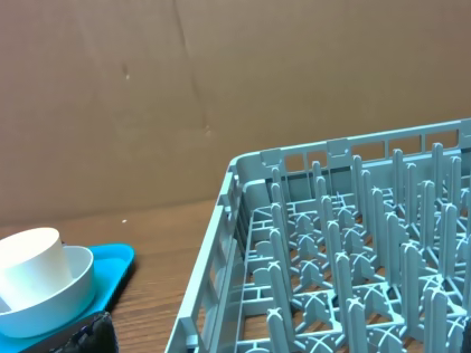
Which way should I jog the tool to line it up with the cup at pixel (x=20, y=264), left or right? left
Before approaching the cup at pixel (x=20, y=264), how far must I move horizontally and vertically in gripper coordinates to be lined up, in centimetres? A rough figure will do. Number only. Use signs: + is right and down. -26, 13
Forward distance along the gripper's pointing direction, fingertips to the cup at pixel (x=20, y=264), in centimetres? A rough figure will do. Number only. 22
